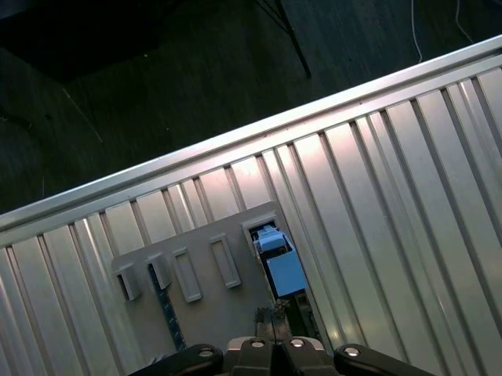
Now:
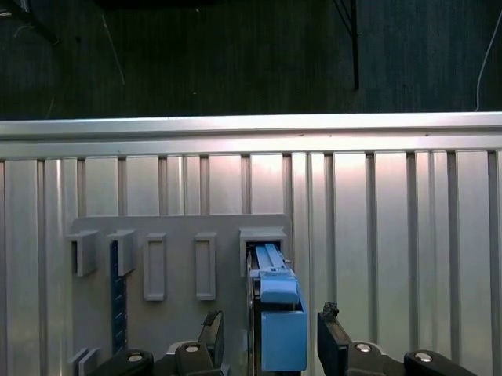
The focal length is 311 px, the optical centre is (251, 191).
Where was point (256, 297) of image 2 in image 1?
[260, 253]
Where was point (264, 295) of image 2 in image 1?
[263, 246]
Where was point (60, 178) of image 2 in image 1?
[90, 232]
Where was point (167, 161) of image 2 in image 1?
[168, 191]
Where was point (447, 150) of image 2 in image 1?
[379, 110]
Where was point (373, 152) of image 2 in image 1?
[323, 130]
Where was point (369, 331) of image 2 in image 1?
[368, 269]
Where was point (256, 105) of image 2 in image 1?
[226, 120]
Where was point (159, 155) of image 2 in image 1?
[161, 189]
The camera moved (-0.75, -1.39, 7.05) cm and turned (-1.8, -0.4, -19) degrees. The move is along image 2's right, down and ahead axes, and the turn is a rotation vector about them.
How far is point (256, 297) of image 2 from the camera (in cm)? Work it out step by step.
In image 1: (260, 253)
Lens distortion: small
Corrected for the turn = (260, 253) rotated by (1.8, 0.4, 19) degrees = (243, 243)
Disparity in y = 243 - 297 = -54 px
Pixels from centre = 243 - 191 = 52 px
Depth = (focal length · move down - pixels from centre · move ahead) / disparity = (311 · (-1.39) - 52 · 7.05) / (-54) = (-432.29 - 366.6) / (-54) = -798.89 / (-54) = 14.8 cm
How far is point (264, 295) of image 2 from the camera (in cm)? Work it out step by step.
In image 1: (263, 246)
Lens distortion: small
Corrected for the turn = (263, 246) rotated by (1.8, 0.4, 19) degrees = (248, 237)
Disparity in y = 237 - 295 = -58 px
Pixels from centre = 237 - 191 = 46 px
Depth = (focal length · move down - pixels from centre · move ahead) / disparity = (311 · (-1.39) - 46 · 7.05) / (-58) = (-432.29 - 324.3) / (-58) = -756.59 / (-58) = 13.0 cm
